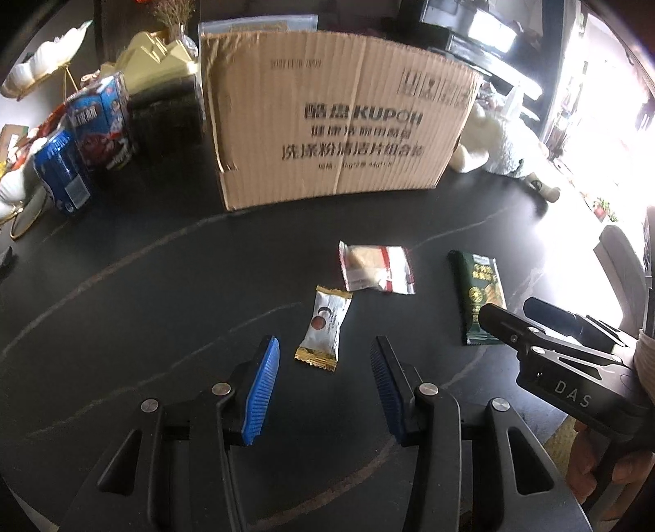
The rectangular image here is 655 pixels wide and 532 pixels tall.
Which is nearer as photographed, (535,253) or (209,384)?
(209,384)

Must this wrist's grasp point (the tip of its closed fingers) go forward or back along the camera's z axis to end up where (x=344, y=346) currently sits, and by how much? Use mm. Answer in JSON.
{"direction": "forward", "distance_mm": 33}

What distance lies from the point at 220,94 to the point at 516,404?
321mm

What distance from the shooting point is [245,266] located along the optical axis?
0.186m

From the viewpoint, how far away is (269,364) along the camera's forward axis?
0.101m

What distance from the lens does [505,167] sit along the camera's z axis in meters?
0.317

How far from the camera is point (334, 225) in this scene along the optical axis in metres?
0.218

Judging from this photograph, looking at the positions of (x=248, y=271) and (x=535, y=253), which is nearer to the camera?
(x=248, y=271)

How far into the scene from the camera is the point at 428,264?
0.684 feet

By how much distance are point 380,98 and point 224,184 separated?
0.139 m

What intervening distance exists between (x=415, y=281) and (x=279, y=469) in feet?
0.560

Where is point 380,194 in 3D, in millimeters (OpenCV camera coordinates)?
(59, -87, 248)

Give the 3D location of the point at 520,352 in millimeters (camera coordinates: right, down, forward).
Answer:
(108, 41, 103)

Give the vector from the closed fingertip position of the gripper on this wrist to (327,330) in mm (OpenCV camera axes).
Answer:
(2, -1, 27)

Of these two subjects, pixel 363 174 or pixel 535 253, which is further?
pixel 535 253

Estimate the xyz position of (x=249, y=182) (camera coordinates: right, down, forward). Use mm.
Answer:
(-60, -77, 186)

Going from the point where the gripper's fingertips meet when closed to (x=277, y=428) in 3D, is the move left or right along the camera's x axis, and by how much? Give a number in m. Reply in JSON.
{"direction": "left", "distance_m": 0.028}

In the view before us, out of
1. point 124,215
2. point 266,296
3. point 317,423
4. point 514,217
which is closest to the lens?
point 317,423

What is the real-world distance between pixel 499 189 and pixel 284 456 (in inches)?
17.05

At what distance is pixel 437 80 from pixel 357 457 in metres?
0.280

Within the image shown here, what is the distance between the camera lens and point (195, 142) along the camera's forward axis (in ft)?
0.905

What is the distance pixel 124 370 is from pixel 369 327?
0.602 feet

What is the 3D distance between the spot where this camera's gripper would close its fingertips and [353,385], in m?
0.044

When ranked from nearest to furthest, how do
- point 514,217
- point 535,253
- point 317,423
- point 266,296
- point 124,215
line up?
point 317,423 → point 266,296 → point 124,215 → point 535,253 → point 514,217

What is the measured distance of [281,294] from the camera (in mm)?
178

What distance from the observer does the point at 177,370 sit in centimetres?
13.9

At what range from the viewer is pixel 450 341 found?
173 mm
